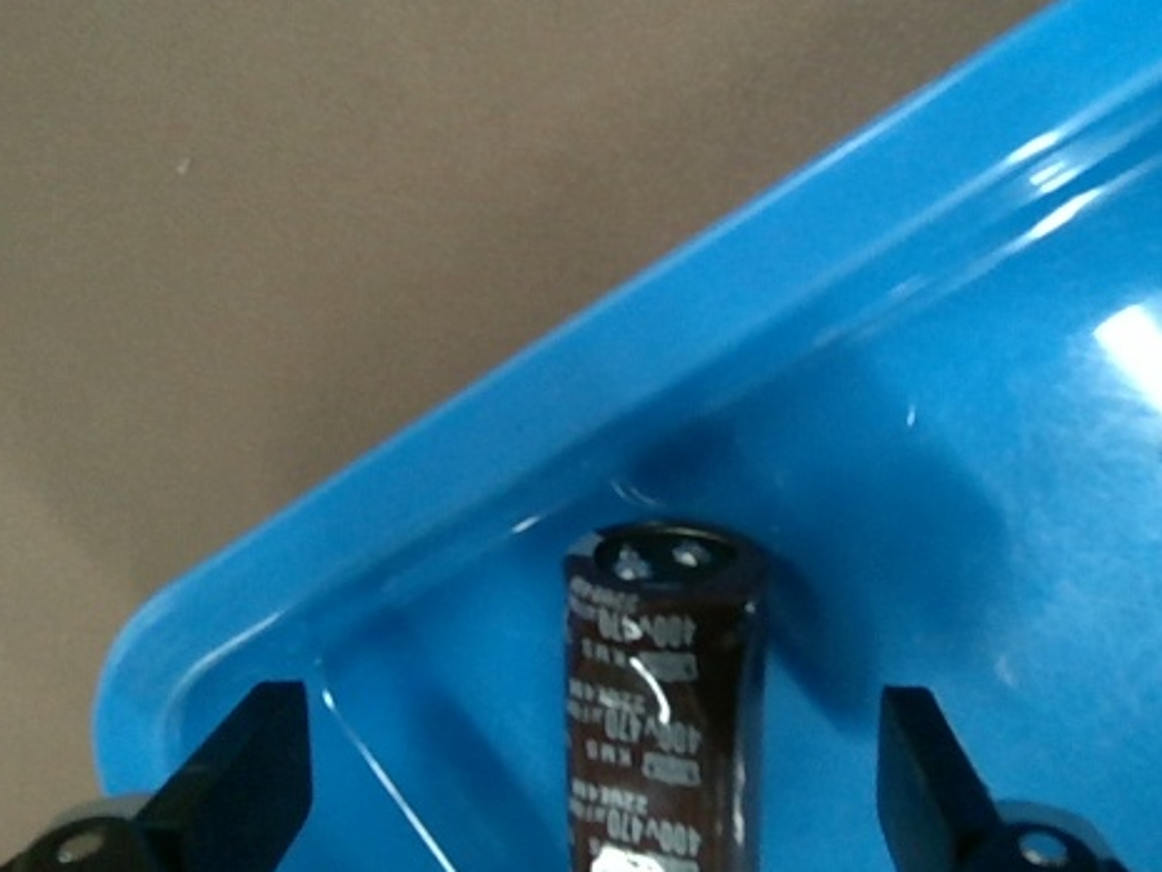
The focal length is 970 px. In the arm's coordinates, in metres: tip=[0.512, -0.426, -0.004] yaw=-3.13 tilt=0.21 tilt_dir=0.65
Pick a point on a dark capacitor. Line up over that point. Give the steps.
Dark capacitor: at (668, 738)
Going straight down, the gripper lands at: (594, 739)
Gap right in the picture ≈ 0.017 m
Gap up in the picture ≈ 0.019 m
Picture right, in the arm's axes = (cos(yaw), sin(yaw)) = (cos(-3.13), sin(-3.13)) = (-1.000, -0.012)
Picture up, in the arm's axes = (-sin(yaw), cos(yaw)) = (0.012, -1.000)
Move = gap right × picture right + gap up × picture up = 0.017 × (-1.000, -0.012) + 0.019 × (0.012, -1.000) = (-0.017, -0.019) m
Goal = tip + move = (0.512, -0.426) + (-0.017, -0.019) = (0.495, -0.445) m
Length of the move = √((-0.017)² + (-0.019)²) = 0.025 m
Lined up before the move (within 0.02 m)? 0.025 ≥ 0.02, so no
